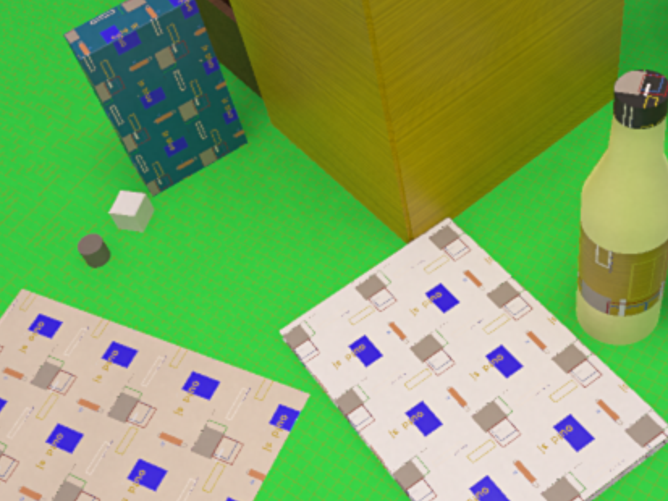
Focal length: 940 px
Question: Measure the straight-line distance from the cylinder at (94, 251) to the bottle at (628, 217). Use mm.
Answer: approximately 458 mm

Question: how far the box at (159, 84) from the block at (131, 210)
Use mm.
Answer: approximately 116 mm

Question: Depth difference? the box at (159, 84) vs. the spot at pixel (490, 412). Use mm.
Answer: approximately 126 mm

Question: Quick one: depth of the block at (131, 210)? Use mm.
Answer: approximately 834 mm

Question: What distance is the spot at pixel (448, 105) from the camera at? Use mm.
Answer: approximately 698 mm

